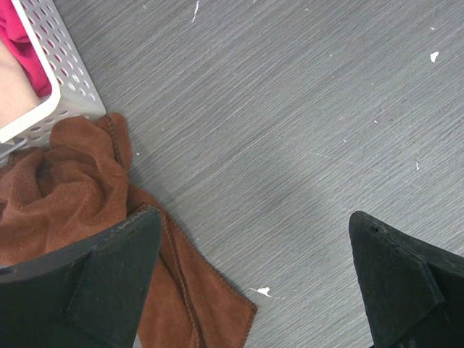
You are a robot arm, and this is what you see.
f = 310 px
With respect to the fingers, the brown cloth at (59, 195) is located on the left.
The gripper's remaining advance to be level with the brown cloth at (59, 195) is 7 cm.
